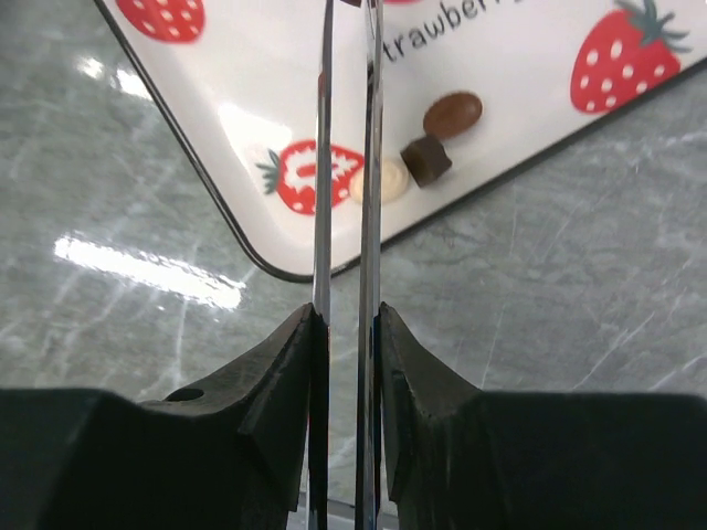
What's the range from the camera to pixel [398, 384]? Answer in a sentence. Pixel [398, 384] appears at a camera distance of 3.3 in.
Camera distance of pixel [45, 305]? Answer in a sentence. From the viewpoint of this photo, pixel [45, 305] is 10.8 in away.
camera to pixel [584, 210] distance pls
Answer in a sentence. Pixel [584, 210] sits 11.5 in from the camera.
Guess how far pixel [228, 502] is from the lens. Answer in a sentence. The camera depth at pixel [228, 502] is 2.5 in.
